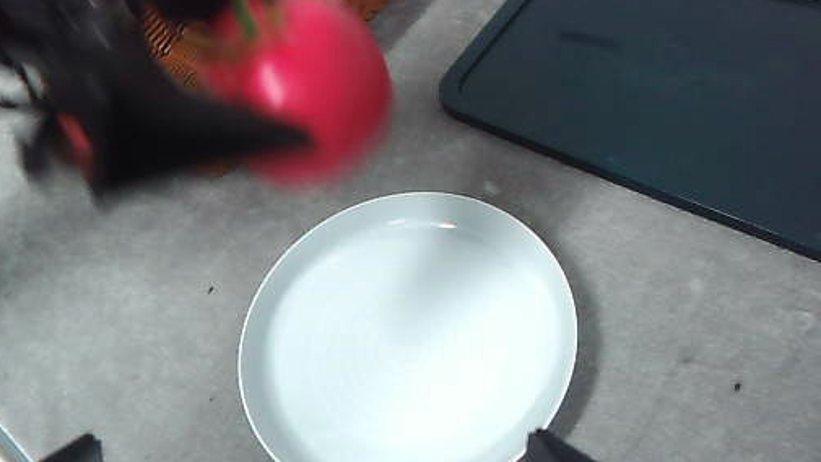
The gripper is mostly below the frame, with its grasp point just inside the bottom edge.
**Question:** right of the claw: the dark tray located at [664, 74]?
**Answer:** Yes.

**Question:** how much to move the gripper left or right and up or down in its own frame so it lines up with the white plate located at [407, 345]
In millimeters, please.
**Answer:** You'd move 51 mm right and 108 mm down.

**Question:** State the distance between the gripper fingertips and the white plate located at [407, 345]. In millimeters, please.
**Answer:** It's 285 mm.

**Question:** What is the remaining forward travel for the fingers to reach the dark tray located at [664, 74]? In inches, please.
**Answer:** Something like 14 in.

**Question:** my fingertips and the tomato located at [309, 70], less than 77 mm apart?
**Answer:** No.

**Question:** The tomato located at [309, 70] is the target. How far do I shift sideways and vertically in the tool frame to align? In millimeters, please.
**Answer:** Move the gripper 2 mm left and 46 mm up.

